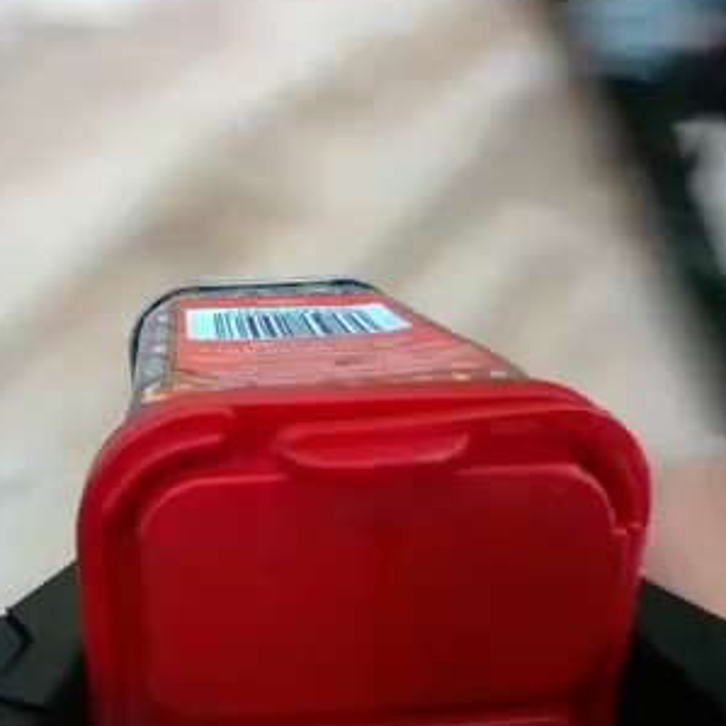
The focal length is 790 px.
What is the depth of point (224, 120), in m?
0.40
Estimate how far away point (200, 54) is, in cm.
39.0
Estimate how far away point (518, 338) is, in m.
0.53
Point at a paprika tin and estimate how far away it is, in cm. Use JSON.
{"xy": [363, 511], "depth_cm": 6.1}
